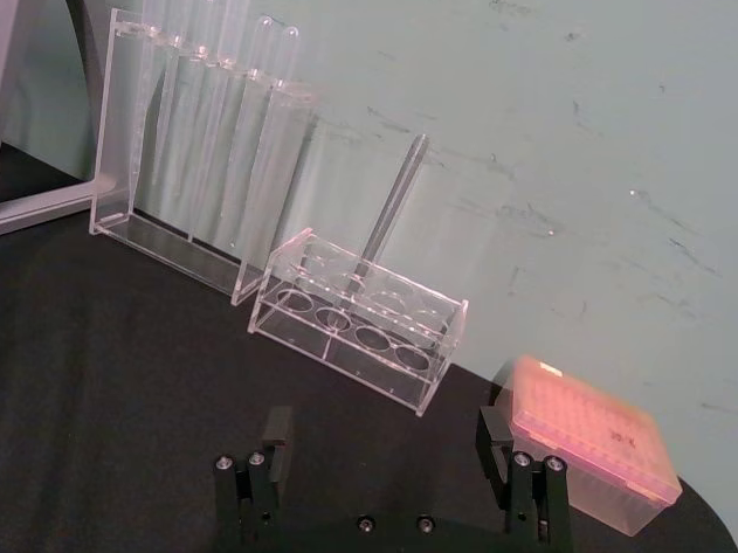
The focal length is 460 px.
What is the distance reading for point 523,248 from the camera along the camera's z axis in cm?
38.4

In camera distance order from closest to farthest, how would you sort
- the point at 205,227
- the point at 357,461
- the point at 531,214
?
the point at 357,461, the point at 531,214, the point at 205,227

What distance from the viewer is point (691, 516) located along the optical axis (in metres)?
0.377

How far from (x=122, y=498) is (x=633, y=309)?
1.251 ft

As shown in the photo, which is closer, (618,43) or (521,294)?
(618,43)

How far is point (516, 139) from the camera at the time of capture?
355 mm

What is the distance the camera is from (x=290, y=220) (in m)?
0.437

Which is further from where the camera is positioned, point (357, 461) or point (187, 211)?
point (187, 211)

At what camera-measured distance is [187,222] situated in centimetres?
47.0

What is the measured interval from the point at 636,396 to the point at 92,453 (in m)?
0.415

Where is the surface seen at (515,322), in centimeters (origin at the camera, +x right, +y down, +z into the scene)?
(13.0, 4.0, 40.9)

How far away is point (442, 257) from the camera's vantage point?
407mm

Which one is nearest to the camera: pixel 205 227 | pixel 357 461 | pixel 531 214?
pixel 357 461

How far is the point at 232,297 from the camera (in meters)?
0.400

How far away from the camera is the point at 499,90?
34.6 centimetres

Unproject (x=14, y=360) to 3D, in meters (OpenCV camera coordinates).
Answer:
(-0.214, 0.051, 0.273)

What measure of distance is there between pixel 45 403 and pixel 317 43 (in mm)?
319

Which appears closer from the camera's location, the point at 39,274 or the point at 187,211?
the point at 39,274

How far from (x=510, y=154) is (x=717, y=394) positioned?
0.870 ft

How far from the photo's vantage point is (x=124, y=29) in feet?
1.115

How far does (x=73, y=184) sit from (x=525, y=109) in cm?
45.0

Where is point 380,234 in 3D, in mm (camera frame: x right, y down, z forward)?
(11, -38, 414)

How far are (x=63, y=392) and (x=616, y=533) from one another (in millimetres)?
383
